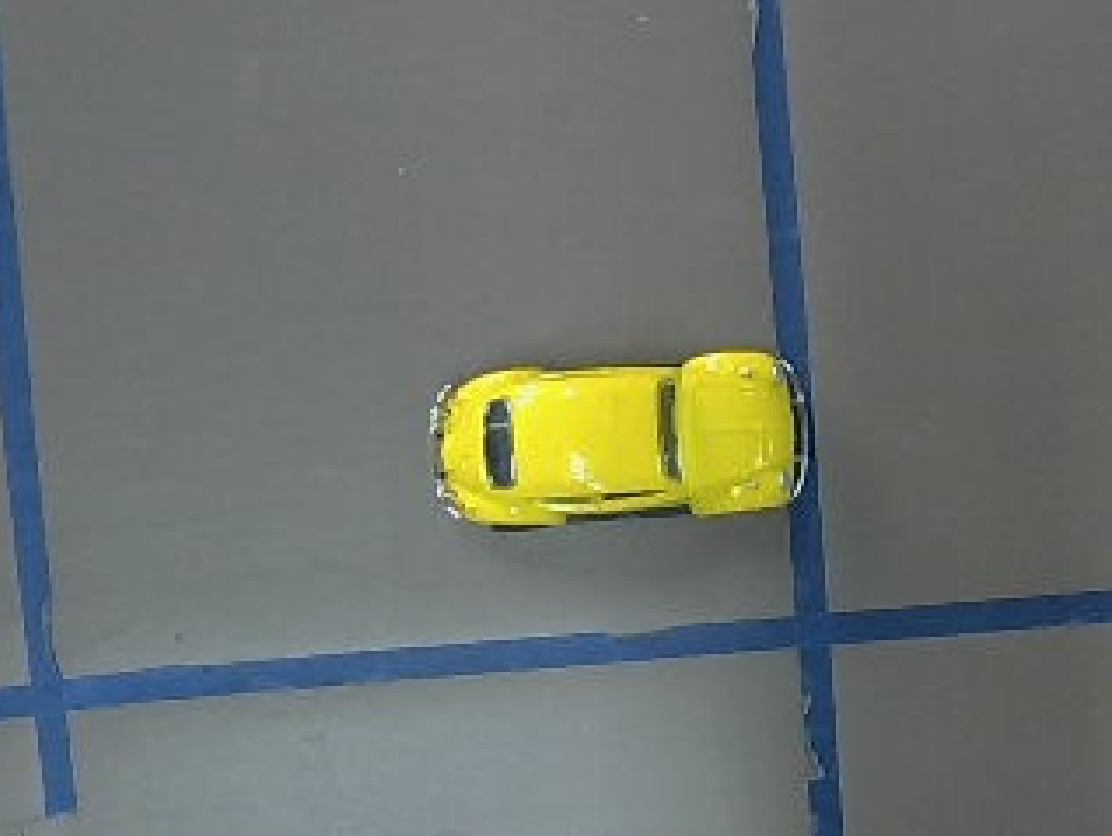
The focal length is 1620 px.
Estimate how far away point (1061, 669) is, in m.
0.50
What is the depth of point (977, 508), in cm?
49.8
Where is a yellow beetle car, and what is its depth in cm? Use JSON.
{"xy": [540, 449], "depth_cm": 45.8}
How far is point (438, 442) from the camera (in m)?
0.48
